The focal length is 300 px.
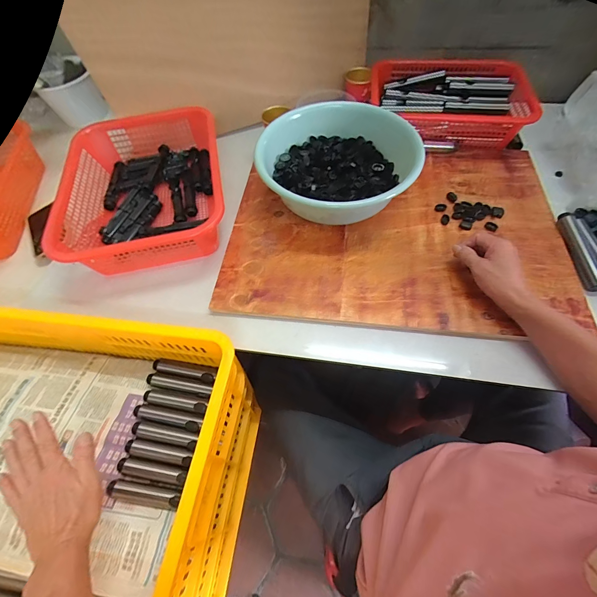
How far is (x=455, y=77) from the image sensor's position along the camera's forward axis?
713mm

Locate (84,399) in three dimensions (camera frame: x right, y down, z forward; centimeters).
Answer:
(-37.6, 17.7, 53.4)

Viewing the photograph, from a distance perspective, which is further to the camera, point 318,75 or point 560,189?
point 318,75

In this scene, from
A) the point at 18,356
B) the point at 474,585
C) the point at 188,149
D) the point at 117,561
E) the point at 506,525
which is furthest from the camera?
the point at 188,149

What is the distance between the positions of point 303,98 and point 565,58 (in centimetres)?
57.7

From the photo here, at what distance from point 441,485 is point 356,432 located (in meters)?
0.263

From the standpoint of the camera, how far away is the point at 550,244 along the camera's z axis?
542 millimetres

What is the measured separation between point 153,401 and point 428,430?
0.789 m

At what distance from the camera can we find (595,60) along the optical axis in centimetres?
70.3

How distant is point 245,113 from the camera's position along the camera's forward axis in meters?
0.775

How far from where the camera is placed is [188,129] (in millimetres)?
695

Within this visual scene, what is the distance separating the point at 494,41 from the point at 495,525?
2.984 ft

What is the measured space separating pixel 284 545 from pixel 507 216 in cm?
102.7

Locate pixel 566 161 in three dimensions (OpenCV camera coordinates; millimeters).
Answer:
(553, -283, 627)

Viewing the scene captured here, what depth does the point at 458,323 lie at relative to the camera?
476 mm

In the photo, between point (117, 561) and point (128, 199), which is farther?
point (128, 199)

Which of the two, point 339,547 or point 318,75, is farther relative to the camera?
point 318,75

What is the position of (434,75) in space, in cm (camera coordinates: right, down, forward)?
(32.7, -53.5, 73.0)

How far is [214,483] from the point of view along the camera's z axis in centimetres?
44.8

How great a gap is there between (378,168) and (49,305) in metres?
0.682

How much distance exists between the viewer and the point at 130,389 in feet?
1.797

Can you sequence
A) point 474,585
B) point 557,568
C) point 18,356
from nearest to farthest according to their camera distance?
point 557,568, point 474,585, point 18,356

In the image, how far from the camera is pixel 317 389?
1002 mm
